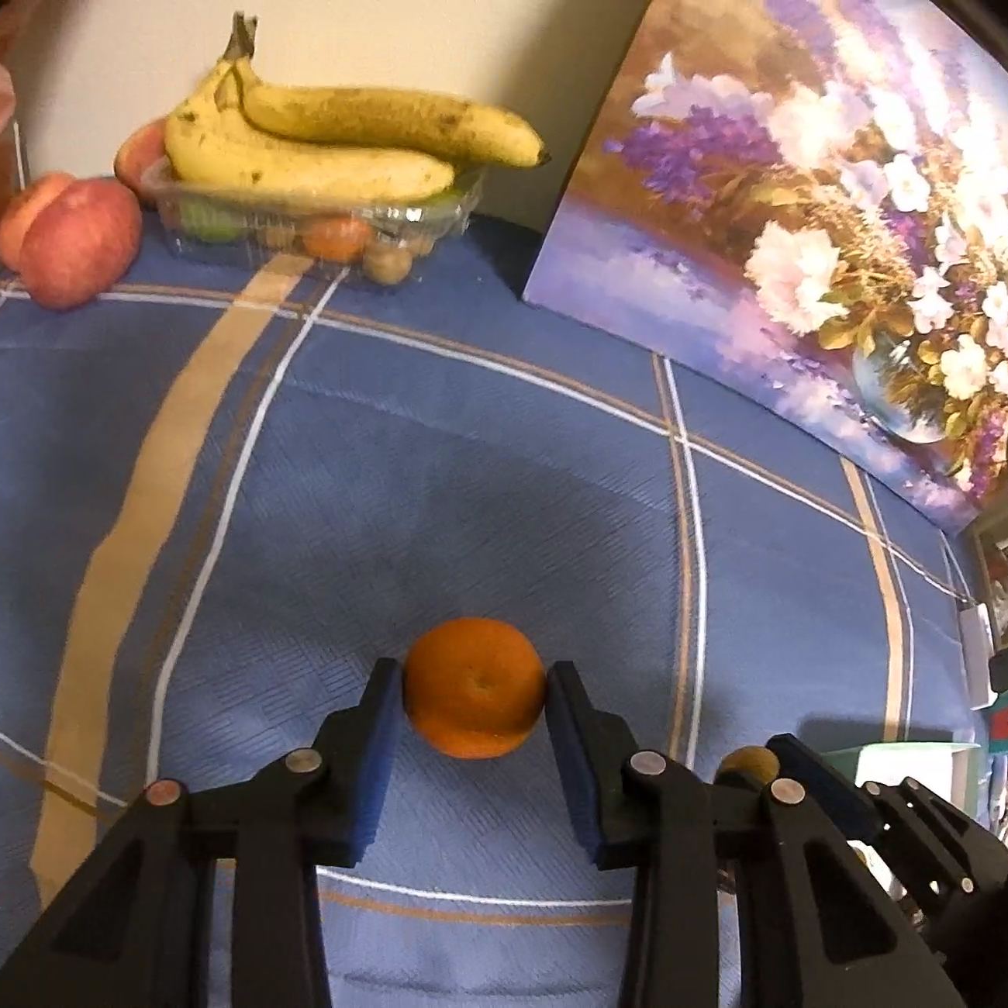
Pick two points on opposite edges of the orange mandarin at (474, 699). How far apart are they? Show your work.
Actual span ≈ 3.8 cm
Opposite edges: (474, 617), (474, 760)
Span in the image = 760 − 617 = 143 px
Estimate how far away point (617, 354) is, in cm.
25.1
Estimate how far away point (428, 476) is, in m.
0.184
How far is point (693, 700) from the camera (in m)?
0.179
